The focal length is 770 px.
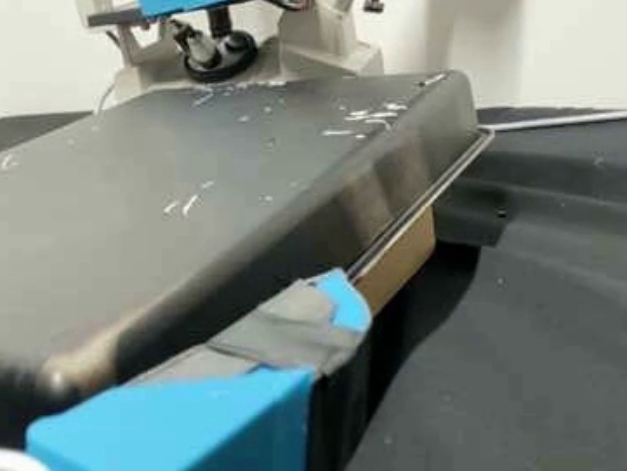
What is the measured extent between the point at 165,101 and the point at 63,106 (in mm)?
644

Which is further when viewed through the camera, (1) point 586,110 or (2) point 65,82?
(2) point 65,82

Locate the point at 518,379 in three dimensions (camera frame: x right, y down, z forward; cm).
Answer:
(8.8, 6.3, 35.6)

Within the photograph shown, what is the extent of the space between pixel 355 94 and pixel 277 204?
0.172 meters

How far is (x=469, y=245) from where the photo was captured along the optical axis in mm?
488

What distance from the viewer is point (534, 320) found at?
39.8 centimetres

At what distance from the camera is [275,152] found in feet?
1.205

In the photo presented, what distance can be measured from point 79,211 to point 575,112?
51.8 cm

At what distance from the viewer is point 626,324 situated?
1.262 feet

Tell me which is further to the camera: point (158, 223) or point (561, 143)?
point (561, 143)

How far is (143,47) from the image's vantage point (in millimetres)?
638

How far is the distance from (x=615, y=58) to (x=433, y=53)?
165mm

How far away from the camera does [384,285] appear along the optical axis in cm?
42.7

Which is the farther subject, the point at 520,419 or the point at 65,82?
the point at 65,82

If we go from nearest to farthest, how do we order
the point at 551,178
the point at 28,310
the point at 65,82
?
the point at 28,310 < the point at 551,178 < the point at 65,82

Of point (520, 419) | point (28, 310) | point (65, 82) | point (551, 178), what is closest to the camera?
point (28, 310)

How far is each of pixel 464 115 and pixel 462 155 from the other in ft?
0.087

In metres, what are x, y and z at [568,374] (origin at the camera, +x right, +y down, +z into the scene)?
(0.108, 0.059, 0.354)

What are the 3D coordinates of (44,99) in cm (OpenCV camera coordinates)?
(-39.9, -20.1, 111.6)

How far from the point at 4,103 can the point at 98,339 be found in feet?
3.438

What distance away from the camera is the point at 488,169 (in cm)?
60.7

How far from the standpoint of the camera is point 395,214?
0.372 m

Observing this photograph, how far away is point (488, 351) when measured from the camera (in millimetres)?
378
